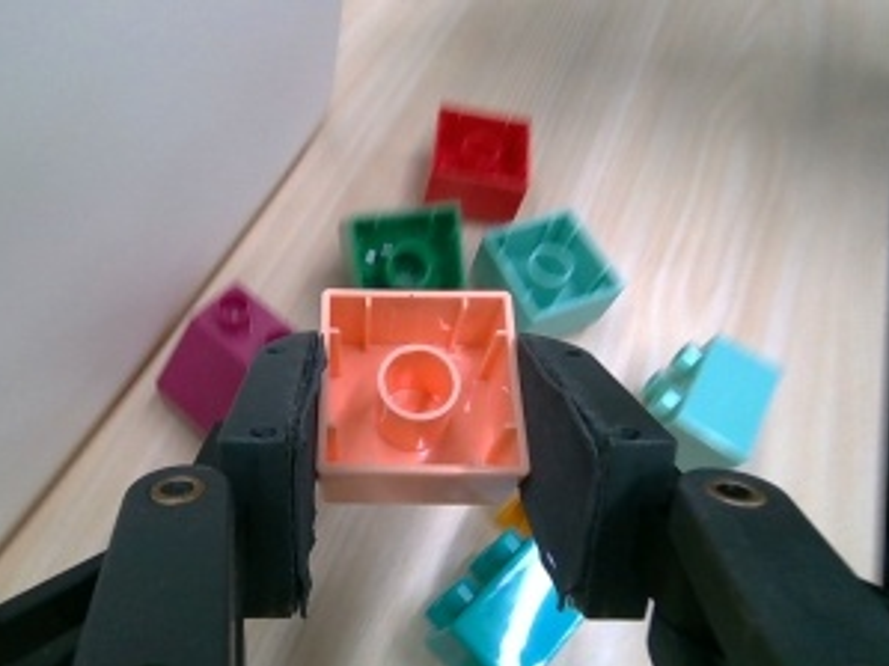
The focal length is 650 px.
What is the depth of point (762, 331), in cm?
21.6
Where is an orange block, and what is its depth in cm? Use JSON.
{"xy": [450, 444], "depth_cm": 10.5}
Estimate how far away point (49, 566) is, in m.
0.160
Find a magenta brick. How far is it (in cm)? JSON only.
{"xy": [236, 325], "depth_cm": 16.2}
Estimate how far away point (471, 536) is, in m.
0.174
